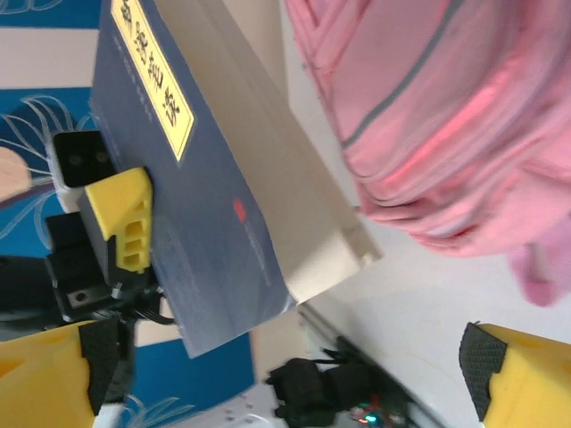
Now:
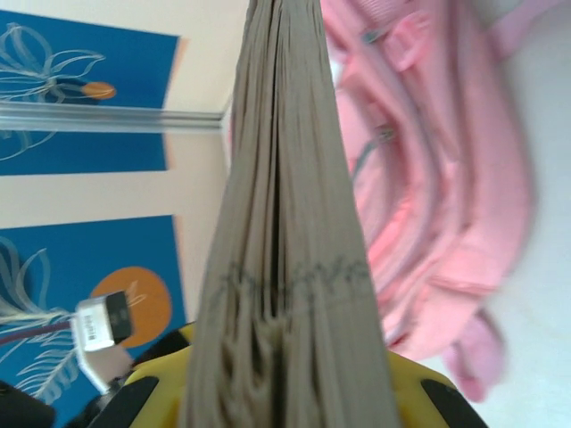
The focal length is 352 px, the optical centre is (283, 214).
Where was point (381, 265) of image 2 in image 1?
[458, 142]
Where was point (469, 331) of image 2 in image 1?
[556, 231]
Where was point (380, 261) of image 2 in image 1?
[458, 138]
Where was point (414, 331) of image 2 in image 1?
[485, 223]
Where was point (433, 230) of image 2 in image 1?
[547, 98]
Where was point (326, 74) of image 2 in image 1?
moved
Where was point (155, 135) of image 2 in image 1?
out of view
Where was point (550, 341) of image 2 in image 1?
out of view
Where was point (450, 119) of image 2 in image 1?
out of view
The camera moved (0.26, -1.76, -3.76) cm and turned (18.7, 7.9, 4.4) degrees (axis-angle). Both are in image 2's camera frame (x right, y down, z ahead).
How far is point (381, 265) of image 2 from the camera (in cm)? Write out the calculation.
Same point in image 1: (458, 142)
Lens distortion: small
With the camera's turn undone = (458, 142) rotated by (-18.7, -7.9, -4.4) degrees = (397, 248)
Disparity in y = 248 − 265 = -17 px
Pixels from centre = 248 − 214 = 34 px
Depth = (focal length × move down − pixels from centre × move ahead) / disparity = (352 × (-1.76) − 34 × (-3.76)) / (-17) = (-619.52 − (-127.84)) / (-17) = -491.68 / (-17) = 28.9 cm
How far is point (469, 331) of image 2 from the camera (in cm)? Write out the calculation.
Same point in image 1: (556, 231)
Lens distortion: small
With the camera's turn undone = (556, 231) rotated by (-18.7, -7.9, -4.4) degrees = (503, 326)
Disparity in x = 503 − 469 = 34 px
Pixels from centre = 503 − 283 = 220 px
Depth = (focal length × move right − pixels from centre × move ahead) / disparity = (352 × 0.26 − 220 × (-3.76)) / 34 = (91.52 − (-827.2)) / 34 = 918.72 / 34 = 27.0 cm
